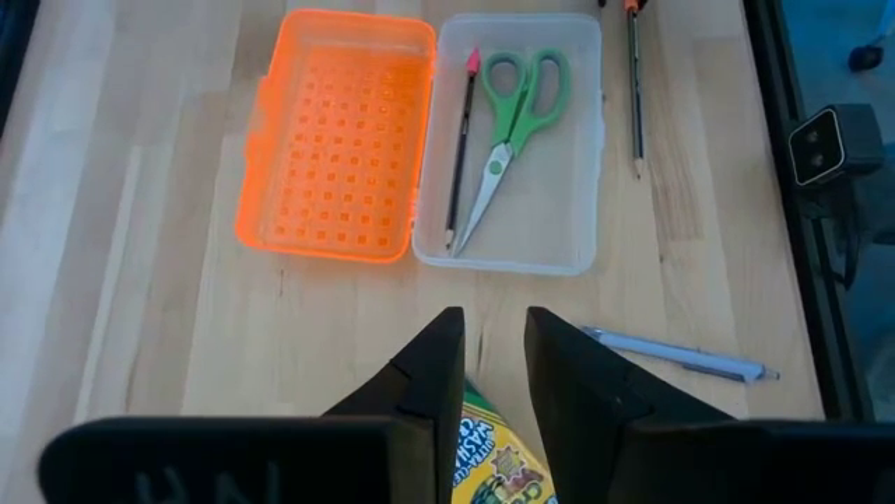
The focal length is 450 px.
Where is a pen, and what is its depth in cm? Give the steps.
Pixel: (678, 354)
Edge pixels: (588, 333), (765, 376)
Size in the image = √((765 − 588)² + (376 − 333)²) = 182 px
Actual size ≈ 12.1 cm
Distance from the camera = focal length × actual size / size in the image = 450 × 12.1 / 182 = 29.9 cm
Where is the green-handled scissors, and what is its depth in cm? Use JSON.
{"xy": [511, 118], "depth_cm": 37.9}
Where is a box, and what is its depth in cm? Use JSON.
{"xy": [492, 451], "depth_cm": 29.3}
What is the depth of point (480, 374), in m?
0.336
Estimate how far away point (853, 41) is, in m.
1.213
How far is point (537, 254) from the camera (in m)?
0.353
